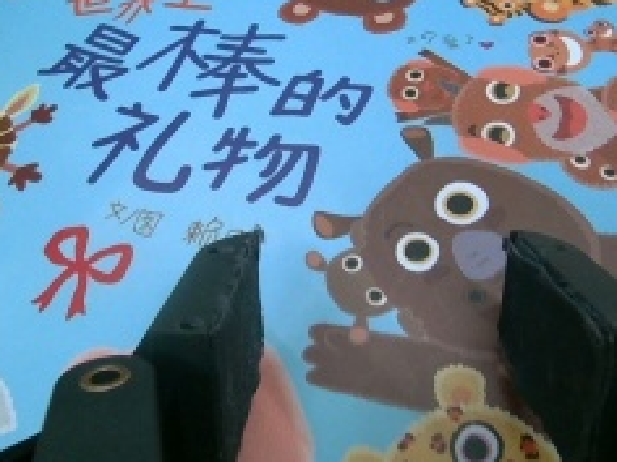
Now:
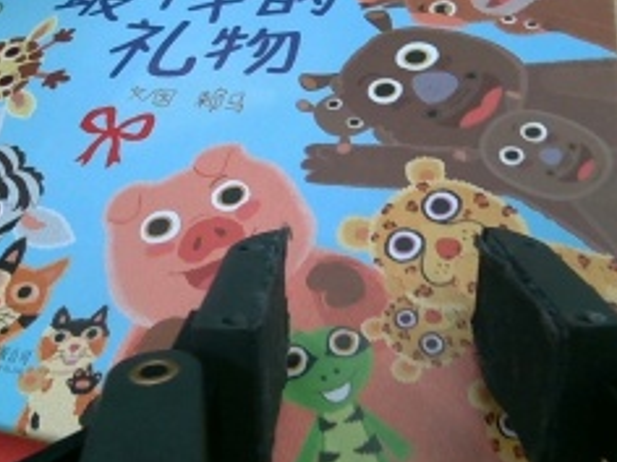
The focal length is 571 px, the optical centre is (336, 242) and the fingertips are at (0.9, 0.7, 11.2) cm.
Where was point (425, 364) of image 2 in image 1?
out of view
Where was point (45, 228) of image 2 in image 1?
out of view
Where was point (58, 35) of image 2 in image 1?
[37, 112]
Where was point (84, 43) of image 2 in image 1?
[65, 127]
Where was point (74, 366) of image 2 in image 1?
out of view
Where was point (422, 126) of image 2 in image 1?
[460, 315]
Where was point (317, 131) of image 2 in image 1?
[328, 304]
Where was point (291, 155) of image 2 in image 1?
[292, 337]
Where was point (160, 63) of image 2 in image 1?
[149, 171]
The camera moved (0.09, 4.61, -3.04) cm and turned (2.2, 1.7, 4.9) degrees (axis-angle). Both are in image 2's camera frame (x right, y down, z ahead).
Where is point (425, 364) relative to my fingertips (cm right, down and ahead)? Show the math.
Match in image 1: out of view, so can't triangulate
Estimated depth ≈ 10.9 cm
Right of the camera = (x - centre x) · depth / focal length = (425 - 336) · 10.9 / 571 = 1.7 cm
Down from the camera = (y - centre y) · depth / focal length = (364 - 242) · 10.9 / 571 = 2.3 cm
From the fingertips = (right, down, depth) - fingertips = (1.7, 2.3, 10.9) - (0.9, 0.7, 11.2) = (0.8, 1.6, -0.3) cm
Would closing now pinch that exact spot? maybe
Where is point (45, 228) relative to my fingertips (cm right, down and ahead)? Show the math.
Match in image 1: out of view, so can't triangulate
Estimated depth ≈ 14.0 cm
Right of the camera = (x - centre x) · depth / focal length = (45 - 336) · 14.0 / 571 = -7.1 cm
Down from the camera = (y - centre y) · depth / focal length = (228 - 242) · 14.0 / 571 = -0.3 cm
From the fingertips = (right, down, depth) - fingertips = (-7.1, -0.3, 14.0) - (0.9, 0.7, 11.2) = (-8.0, -1.0, 2.8) cm
Would closing now pinch that exact spot? no
